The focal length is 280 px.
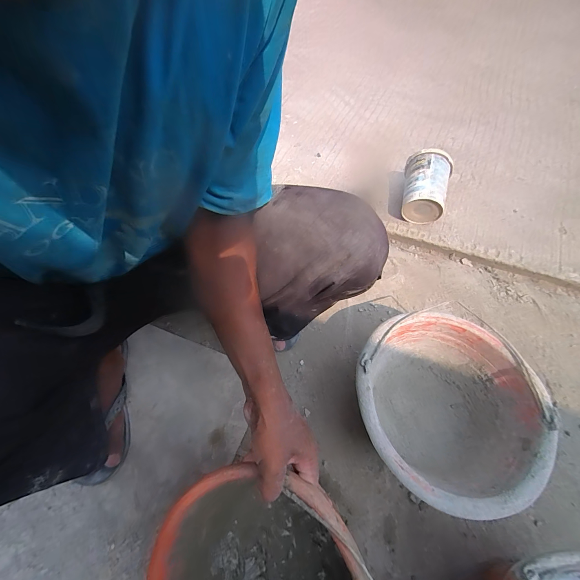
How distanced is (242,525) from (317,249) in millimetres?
408

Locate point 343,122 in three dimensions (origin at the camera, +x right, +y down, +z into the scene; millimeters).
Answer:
(188, -586, 989)

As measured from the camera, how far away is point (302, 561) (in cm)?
38.2

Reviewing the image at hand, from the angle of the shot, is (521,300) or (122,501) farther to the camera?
(521,300)

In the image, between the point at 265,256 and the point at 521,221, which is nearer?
the point at 265,256

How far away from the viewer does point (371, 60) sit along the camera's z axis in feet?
3.897

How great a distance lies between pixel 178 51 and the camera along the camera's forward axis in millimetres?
164

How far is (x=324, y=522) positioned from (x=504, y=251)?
0.726 m

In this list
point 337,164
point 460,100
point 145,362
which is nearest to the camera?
point 145,362

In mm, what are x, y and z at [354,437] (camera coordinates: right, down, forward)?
(116, 266, 508)

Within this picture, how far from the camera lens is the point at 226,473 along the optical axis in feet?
1.061

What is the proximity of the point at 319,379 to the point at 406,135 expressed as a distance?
0.860 metres

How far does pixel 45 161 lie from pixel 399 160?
3.039 feet

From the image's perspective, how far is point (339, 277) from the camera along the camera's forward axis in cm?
29.9

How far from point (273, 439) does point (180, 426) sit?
30.7 cm

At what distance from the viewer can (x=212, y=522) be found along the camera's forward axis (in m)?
0.399

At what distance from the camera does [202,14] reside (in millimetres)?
159

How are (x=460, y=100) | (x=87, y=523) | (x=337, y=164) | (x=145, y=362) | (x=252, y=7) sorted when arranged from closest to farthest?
(x=252, y=7), (x=87, y=523), (x=145, y=362), (x=337, y=164), (x=460, y=100)

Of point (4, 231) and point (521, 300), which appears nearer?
point (4, 231)

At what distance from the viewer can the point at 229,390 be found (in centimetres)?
54.3

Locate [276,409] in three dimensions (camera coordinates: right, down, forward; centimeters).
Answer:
(-1.4, 12.5, 29.5)

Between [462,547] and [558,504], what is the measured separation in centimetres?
18.2

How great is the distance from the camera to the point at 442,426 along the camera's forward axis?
48.5 centimetres
